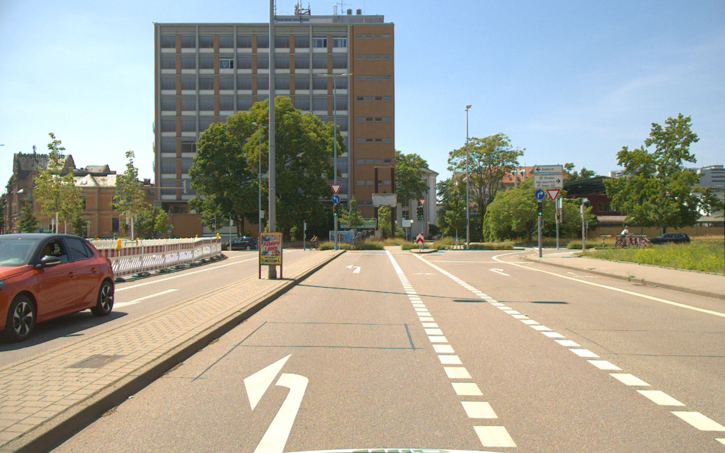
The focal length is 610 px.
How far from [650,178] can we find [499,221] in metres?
18.4

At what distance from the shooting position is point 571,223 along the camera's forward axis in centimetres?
7437

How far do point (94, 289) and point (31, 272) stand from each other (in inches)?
67.3

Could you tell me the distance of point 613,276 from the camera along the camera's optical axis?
22.5m

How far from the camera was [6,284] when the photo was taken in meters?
8.35

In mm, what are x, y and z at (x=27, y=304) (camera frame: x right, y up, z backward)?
(-4695, -1074, -8407)

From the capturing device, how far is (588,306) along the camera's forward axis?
531 inches

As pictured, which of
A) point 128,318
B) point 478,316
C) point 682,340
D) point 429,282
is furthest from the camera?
point 429,282

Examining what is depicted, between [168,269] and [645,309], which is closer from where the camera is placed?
[645,309]

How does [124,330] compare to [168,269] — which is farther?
[168,269]

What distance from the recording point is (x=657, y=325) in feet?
34.7

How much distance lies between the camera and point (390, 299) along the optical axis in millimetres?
13952

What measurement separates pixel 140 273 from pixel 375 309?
1250cm

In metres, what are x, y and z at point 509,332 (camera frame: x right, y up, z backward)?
(2.20, -1.64, -9.54)

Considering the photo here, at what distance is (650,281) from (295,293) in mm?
11654

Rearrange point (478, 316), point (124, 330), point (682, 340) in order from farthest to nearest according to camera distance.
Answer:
point (478, 316) > point (682, 340) > point (124, 330)

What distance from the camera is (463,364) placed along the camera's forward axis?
7.15m

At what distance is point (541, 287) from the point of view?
58.4 feet

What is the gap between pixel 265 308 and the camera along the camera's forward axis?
1201cm

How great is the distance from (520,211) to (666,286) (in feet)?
179

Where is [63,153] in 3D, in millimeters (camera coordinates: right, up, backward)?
(-14250, 3118, -28508)

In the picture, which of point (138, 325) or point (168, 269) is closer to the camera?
point (138, 325)

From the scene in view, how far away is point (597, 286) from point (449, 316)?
29.1 feet
